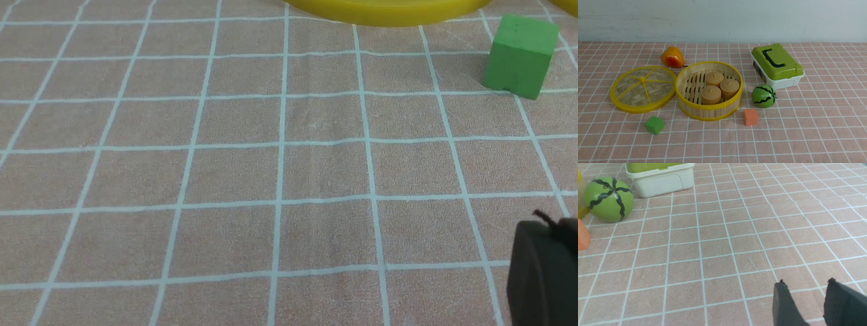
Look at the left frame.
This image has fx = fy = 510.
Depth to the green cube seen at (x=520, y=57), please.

29.7 cm

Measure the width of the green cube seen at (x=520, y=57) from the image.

3.4 cm

